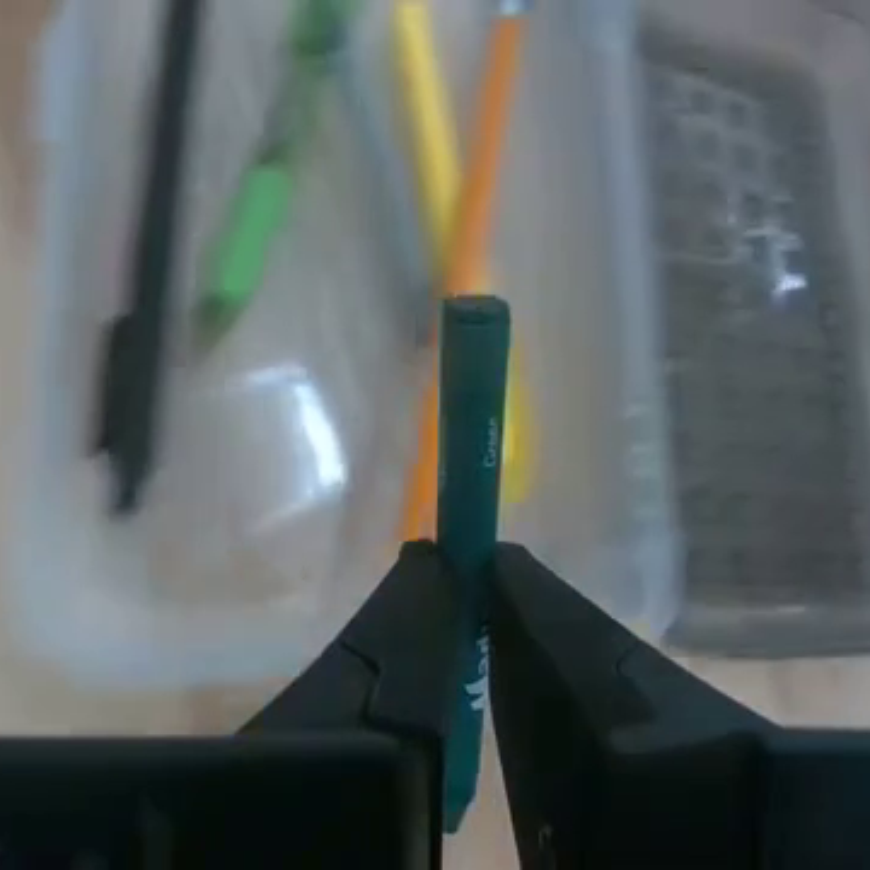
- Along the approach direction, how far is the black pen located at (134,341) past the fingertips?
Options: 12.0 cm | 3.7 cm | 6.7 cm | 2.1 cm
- 6.7 cm
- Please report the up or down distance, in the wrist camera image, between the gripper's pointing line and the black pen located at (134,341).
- 1.7 cm up.
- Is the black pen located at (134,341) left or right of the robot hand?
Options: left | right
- left
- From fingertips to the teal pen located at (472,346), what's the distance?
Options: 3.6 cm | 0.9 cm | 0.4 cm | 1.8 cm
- 3.6 cm
